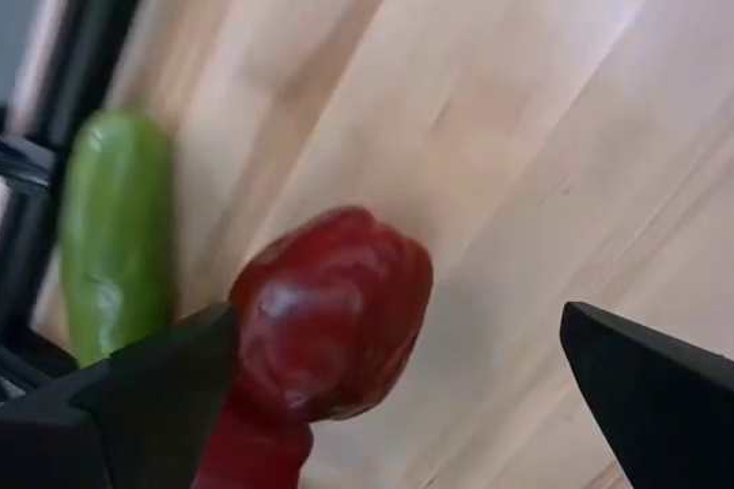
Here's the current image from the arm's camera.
Express the long green vegetable's location in a fingertip-centered frame whose axes match the camera (x right, y down, z forward). Units: cm.
(-11.7, -3.5, 7.8)
camera frame (x right, y down, z forward): where is the red pepper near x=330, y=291 relative to the fingertip point, in cm?
(-2.1, -0.5, 3.0)
